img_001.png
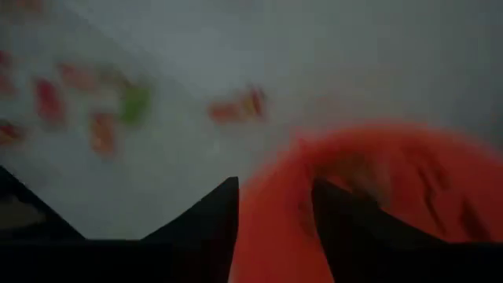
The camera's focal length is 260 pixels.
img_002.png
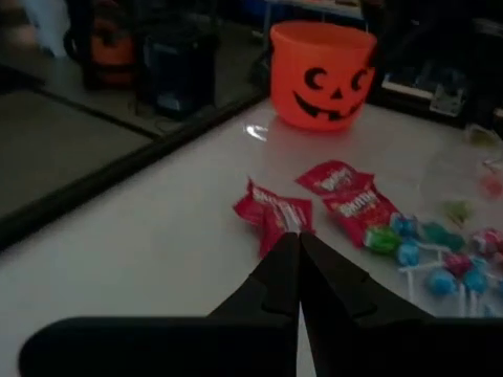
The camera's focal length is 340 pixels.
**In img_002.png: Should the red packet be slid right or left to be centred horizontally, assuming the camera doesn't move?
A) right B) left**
B)

